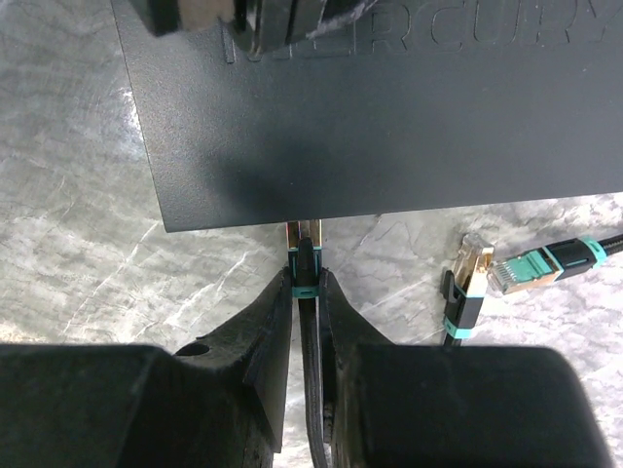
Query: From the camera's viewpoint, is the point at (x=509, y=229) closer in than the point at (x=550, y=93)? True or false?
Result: false
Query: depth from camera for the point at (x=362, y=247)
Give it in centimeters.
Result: 14.9
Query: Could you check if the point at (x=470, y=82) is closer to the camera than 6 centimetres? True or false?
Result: false
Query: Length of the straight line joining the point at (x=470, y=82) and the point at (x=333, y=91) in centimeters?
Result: 3.6
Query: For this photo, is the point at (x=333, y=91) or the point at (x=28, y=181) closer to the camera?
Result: point at (x=333, y=91)
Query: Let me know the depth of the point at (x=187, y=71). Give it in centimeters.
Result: 9.5
